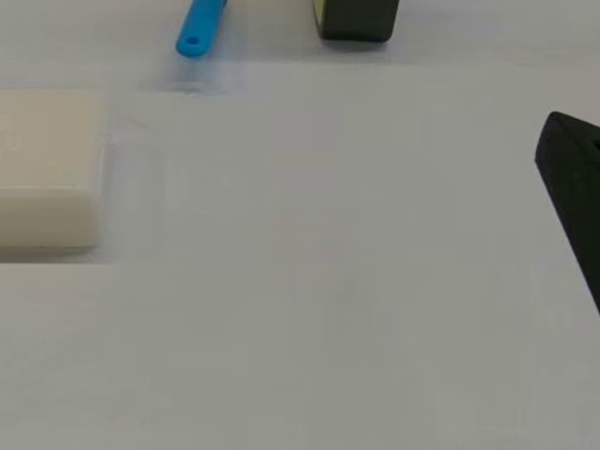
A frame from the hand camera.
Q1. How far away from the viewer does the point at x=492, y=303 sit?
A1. 25.8 centimetres

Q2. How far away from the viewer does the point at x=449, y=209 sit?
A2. 28.6 centimetres

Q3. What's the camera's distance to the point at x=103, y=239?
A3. 25.7 centimetres

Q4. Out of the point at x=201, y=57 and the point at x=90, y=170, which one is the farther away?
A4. The point at x=201, y=57

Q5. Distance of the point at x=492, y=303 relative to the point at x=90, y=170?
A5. 13.6 centimetres

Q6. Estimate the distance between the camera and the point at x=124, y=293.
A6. 24.2 centimetres

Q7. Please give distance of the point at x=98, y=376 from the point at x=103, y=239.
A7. 5.5 centimetres

